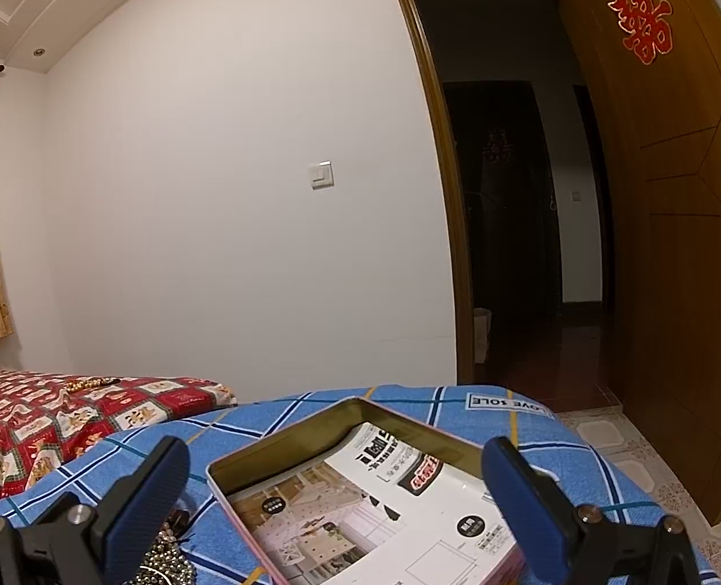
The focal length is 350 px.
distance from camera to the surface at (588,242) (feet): 8.2
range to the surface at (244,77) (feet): 4.1
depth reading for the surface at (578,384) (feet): 5.0
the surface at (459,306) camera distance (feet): 4.2
